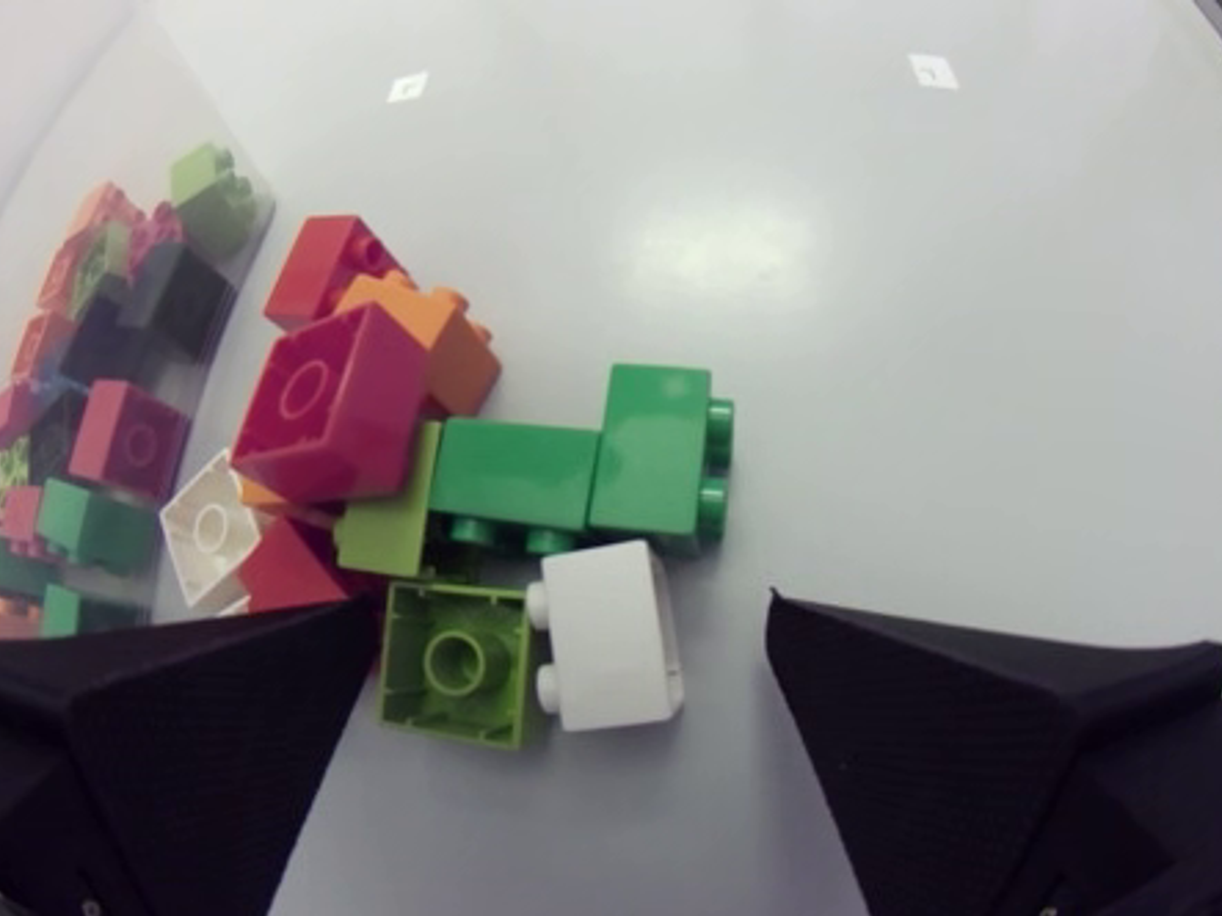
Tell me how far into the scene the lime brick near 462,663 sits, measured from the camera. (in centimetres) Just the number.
12.5
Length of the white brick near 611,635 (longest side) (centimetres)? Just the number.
3.1
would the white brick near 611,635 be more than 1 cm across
yes
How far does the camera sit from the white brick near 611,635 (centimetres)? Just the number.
10.3
